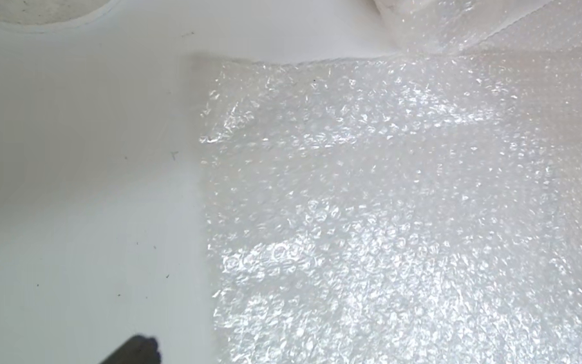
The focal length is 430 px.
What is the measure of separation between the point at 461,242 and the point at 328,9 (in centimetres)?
21.0

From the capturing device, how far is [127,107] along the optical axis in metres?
0.312

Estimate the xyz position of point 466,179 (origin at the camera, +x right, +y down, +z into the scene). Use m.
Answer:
(0.146, -0.002, 0.341)

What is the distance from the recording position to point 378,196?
32.7cm

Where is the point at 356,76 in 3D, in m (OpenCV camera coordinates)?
(0.055, -0.081, 0.343)

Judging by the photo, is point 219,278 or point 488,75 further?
point 488,75

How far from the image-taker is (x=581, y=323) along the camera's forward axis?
0.333 meters

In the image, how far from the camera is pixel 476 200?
33.9 centimetres

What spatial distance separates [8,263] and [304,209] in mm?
170

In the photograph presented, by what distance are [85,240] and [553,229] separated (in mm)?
348

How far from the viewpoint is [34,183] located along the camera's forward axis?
296 millimetres

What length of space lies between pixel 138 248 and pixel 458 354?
0.746 feet

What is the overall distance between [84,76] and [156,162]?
7.2 cm

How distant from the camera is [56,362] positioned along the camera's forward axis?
282 millimetres

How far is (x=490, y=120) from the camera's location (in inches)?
14.00

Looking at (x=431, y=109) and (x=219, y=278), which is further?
(x=431, y=109)

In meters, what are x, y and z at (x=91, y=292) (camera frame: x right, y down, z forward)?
(-0.111, 0.057, 0.290)

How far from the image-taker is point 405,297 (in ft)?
1.035

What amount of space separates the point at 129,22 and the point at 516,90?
32.9 centimetres

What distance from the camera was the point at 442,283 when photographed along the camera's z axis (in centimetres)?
32.2
